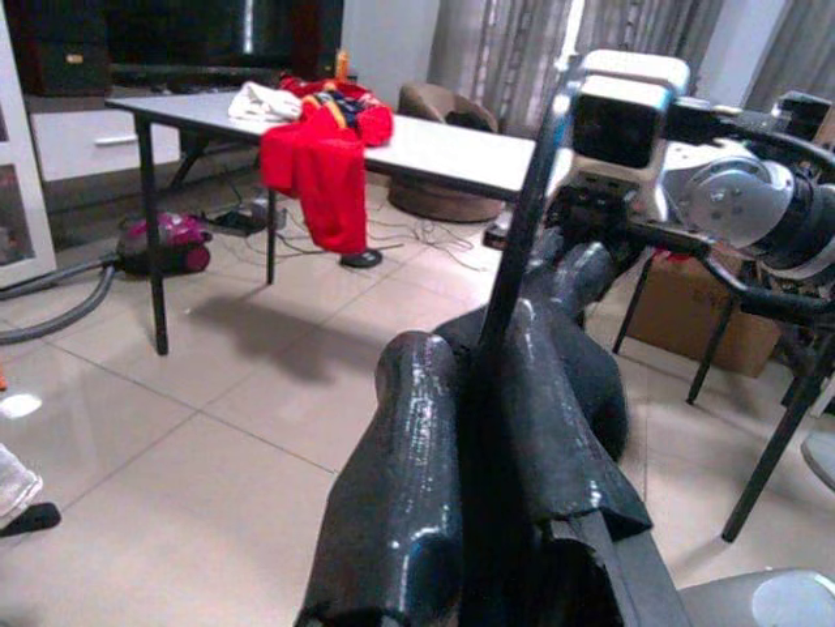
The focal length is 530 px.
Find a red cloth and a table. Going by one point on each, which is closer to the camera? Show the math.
Red cloth: at (315, 149), depth ≈ 103.1 cm
Table: at (429, 139), depth ≈ 123.3 cm
Compare the depths: 103.1 < 123.3
Closer to the camera: red cloth
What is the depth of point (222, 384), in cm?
131.2
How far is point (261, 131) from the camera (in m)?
1.081
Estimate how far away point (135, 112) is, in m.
1.101
